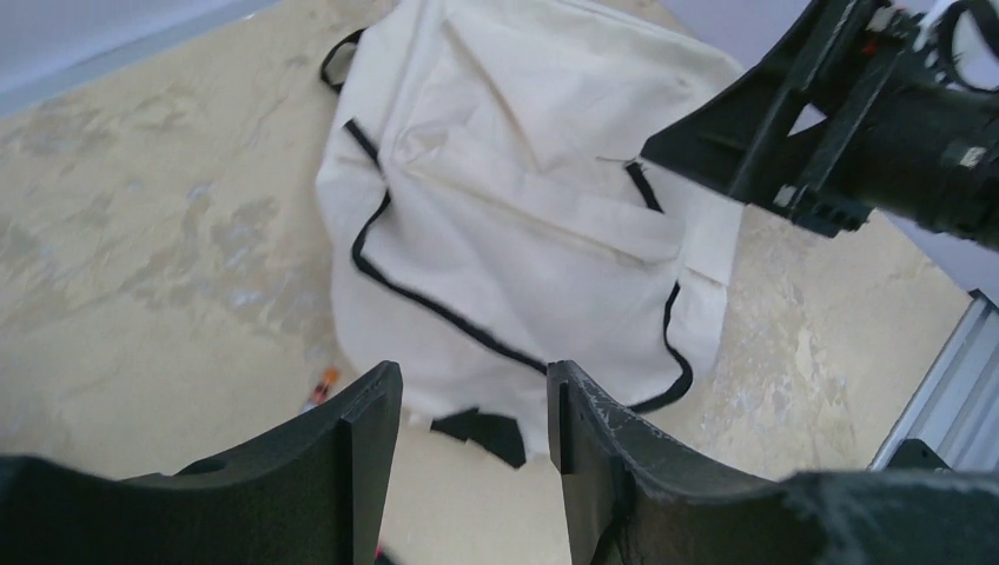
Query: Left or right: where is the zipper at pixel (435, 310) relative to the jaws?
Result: left
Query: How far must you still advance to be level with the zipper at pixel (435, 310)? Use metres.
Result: about 0.161 metres
